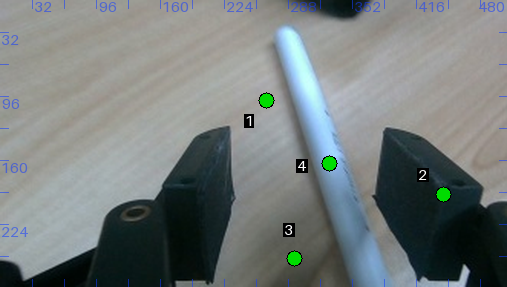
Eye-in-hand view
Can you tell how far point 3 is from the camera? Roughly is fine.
12 cm.
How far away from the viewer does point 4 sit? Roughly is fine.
12 cm.
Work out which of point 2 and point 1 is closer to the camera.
Point 2.
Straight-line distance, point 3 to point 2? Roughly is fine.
6 cm.
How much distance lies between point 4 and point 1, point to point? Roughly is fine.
4 cm.
